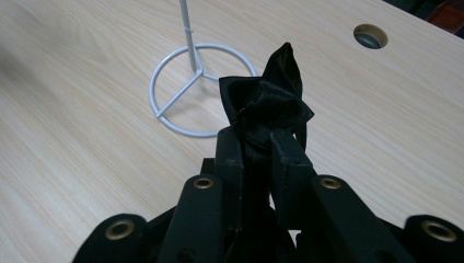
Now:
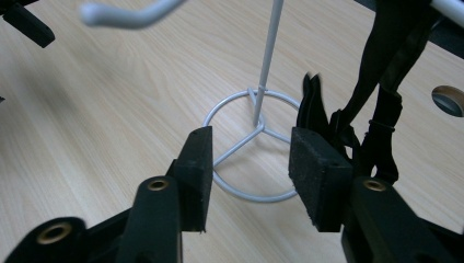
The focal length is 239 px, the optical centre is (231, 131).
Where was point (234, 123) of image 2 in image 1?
[180, 75]
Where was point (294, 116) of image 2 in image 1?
[235, 64]
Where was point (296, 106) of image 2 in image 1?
[235, 56]
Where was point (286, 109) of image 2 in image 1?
[225, 57]
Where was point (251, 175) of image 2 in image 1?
[197, 117]
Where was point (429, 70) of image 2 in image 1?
[351, 11]
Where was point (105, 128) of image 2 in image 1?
[57, 94]
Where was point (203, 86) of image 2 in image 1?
[147, 46]
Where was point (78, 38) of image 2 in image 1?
[14, 12]
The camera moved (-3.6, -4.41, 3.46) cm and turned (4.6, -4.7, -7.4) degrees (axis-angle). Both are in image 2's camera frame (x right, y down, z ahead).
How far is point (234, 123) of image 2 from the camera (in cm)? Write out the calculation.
In image 1: (180, 75)
Lens distortion: small
Corrected for the turn = (180, 75) rotated by (-4.6, 4.7, 7.4) degrees = (207, 91)
Disparity in y = 91 - 123 = -32 px
Pixels from centre = 91 - 131 = -40 px
Depth = (focal length * move down - pixels from centre * move ahead) / disparity = (239 * (-4.41) - (-40) * 3.46) / (-32) = (-1053.99 - (-138.4)) / (-32) = -915.59 / (-32) = 28.6 cm
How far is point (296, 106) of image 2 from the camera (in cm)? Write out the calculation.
In image 1: (235, 56)
Lens distortion: small
Corrected for the turn = (235, 56) rotated by (-4.6, 4.7, 7.4) degrees = (263, 79)
Disparity in x = 263 - 296 = -33 px
Pixels from centre = 263 - 231 = 32 px
Depth = (focal length * move right - pixels from centre * move ahead) / disparity = (239 * (-3.6) - 32 * 3.46) / (-33) = (-860.4 - 110.72) / (-33) = -971.12 / (-33) = 29.4 cm
